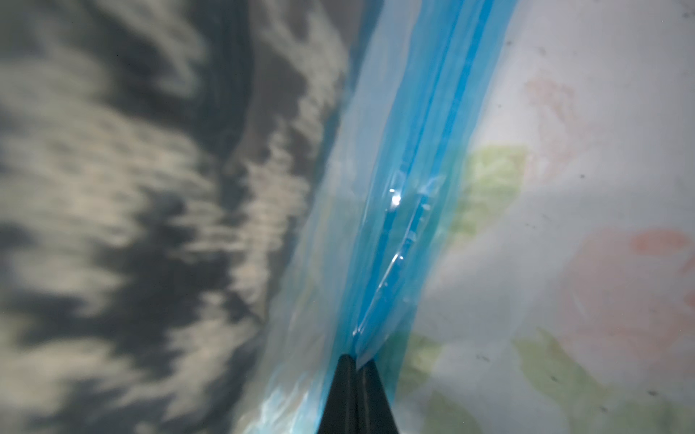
Distance of pixel (585, 20) from the lens?
A: 0.045 m
B: 0.077 m
B
How far back from the lens is pixel (614, 71)?
A: 0.115 m
B: 0.075 m
B
Pixel (614, 71) from pixel (606, 166), distance?
A: 0.050 m
B: 0.028 m
B
Estimate, in the real 3D scene, the distance from pixel (625, 65) to pixel (502, 80).
A: 0.034 m
B: 0.073 m
C: 0.016 m
D: 0.007 m
A
Measure how far pixel (598, 100) and pixel (561, 275) are from each other.
A: 0.084 m
B: 0.053 m
B
